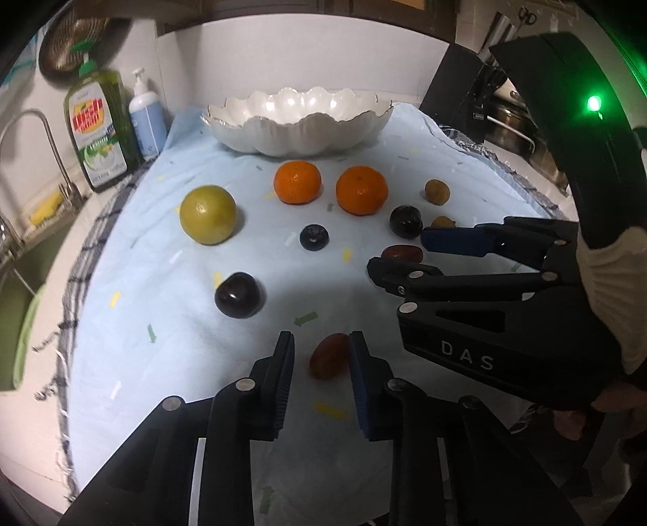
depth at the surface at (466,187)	26.3 centimeters
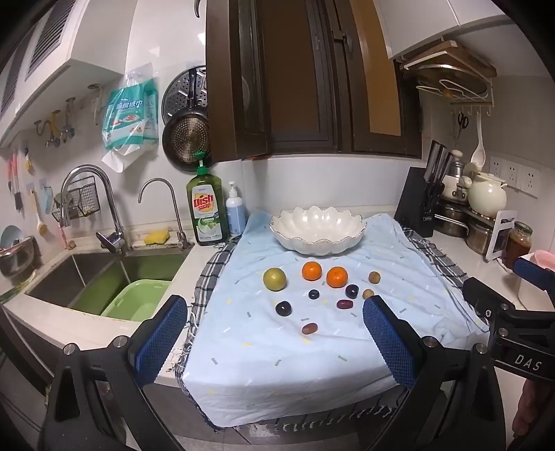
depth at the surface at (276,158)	68.8 centimeters
